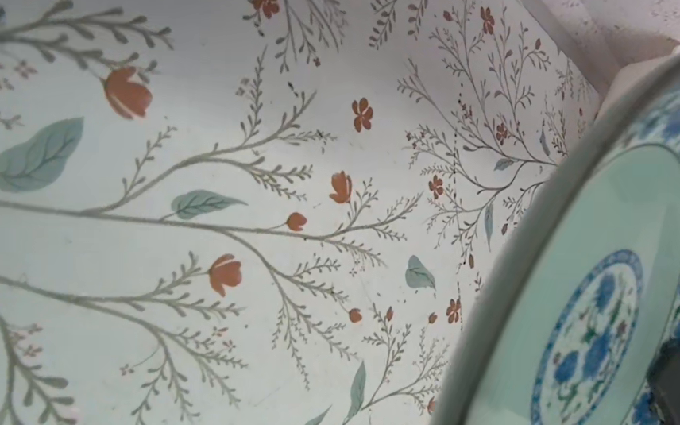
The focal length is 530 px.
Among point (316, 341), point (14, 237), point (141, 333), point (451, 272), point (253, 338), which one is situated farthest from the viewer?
point (451, 272)

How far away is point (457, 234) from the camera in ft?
1.160

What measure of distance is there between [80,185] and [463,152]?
0.746 feet

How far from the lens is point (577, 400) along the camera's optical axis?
13.4cm

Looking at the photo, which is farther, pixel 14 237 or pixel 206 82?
pixel 206 82

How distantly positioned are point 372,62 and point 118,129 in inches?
5.31

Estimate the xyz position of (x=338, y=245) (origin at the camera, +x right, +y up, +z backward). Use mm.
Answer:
(1, -16, -284)

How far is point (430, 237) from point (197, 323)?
15.3 cm

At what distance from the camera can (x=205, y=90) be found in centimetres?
23.7

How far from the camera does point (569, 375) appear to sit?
0.414 ft

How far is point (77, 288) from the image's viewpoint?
0.678ft

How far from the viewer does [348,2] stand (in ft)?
0.935

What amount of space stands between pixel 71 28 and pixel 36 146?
3.9 cm

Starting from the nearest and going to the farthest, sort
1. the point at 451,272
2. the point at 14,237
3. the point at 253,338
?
the point at 14,237, the point at 253,338, the point at 451,272

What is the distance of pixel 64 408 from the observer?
0.204 metres

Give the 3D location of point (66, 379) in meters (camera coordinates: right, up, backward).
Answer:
(-0.089, -0.054, -0.204)

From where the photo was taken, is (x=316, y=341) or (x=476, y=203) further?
(x=476, y=203)

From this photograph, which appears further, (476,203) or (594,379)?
(476,203)

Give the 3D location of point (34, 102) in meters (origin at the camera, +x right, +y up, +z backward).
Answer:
(-0.093, 0.032, -0.199)

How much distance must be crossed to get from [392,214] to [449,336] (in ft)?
0.317

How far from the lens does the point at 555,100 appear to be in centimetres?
45.1

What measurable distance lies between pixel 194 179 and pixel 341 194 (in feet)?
0.252

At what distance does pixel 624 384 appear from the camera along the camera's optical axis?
0.501 feet
